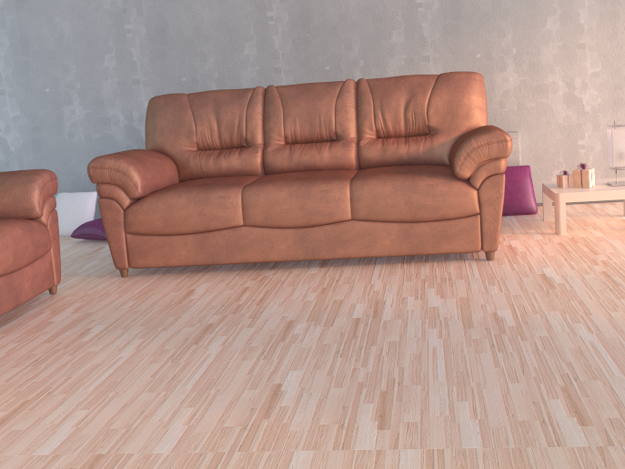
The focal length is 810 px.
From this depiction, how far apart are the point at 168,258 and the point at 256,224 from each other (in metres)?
0.51

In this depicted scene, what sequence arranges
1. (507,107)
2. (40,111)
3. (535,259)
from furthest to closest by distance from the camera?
(40,111)
(507,107)
(535,259)

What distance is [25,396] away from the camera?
2618 millimetres

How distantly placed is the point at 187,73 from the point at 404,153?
2031 millimetres

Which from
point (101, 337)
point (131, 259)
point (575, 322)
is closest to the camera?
point (575, 322)

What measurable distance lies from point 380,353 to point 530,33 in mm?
3459

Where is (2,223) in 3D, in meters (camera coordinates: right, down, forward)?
(-1.38, -0.05, 3.61)

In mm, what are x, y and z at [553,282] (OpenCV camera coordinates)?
(1052, 210, 3520)

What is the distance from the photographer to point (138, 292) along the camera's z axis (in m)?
3.95

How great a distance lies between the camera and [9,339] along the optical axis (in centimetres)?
330

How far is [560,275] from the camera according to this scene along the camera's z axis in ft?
11.9

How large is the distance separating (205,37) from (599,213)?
117 inches

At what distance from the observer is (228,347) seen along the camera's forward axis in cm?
296

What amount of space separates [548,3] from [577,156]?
106cm

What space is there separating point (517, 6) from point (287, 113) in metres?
1.88

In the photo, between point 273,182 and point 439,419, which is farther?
point 273,182

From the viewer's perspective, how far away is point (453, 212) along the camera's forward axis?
398 centimetres

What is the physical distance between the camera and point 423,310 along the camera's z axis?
3.24 metres

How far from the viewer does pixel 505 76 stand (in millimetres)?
5524

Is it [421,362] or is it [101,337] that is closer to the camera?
[421,362]

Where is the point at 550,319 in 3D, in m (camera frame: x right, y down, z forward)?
(0.88, 0.31, 3.00)

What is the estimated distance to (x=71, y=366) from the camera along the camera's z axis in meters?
2.89

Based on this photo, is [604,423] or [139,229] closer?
[604,423]
